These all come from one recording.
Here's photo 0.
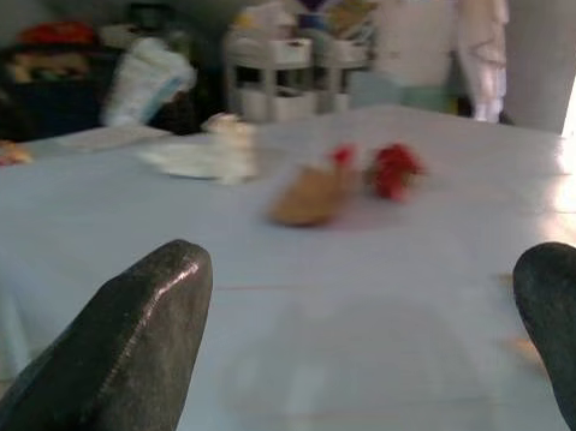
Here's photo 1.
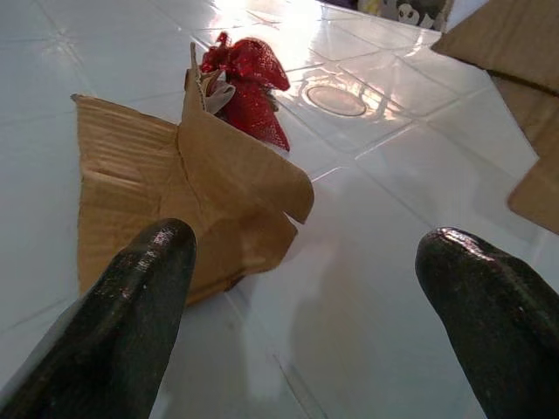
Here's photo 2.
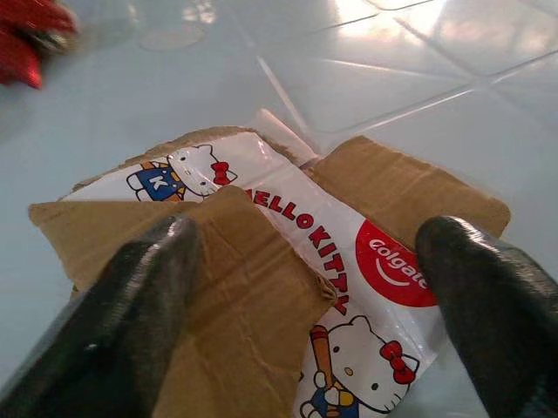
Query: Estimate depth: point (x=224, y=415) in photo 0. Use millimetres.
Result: ~224mm.
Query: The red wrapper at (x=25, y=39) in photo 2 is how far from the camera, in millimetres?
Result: ~221mm.
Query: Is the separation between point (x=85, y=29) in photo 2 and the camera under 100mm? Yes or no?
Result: No.
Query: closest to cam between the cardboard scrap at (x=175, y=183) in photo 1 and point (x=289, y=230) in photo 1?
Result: Point (x=289, y=230) in photo 1.
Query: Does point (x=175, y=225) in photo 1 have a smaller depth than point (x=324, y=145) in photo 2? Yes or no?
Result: Yes.
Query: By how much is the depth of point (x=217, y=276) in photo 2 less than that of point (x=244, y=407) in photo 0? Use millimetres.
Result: 125mm.
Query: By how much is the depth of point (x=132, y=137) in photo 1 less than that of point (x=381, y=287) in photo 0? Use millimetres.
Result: 146mm.
